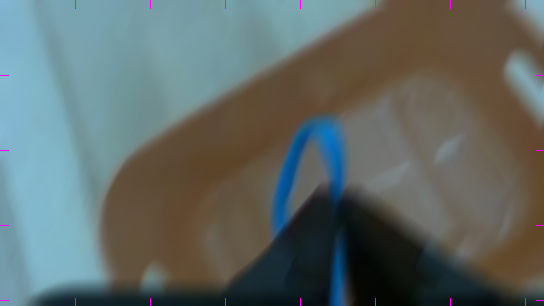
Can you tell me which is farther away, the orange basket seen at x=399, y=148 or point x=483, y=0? The orange basket seen at x=399, y=148.
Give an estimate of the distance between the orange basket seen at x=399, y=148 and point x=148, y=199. Approx. 10.5 centimeters.
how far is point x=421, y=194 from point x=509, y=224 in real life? Approx. 3.5 centimeters.
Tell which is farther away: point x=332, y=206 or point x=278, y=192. Point x=278, y=192.
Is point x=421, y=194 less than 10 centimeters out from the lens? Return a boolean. False
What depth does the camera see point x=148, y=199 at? Approx. 15.0 centimeters.
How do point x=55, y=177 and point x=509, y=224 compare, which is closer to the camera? Point x=509, y=224.
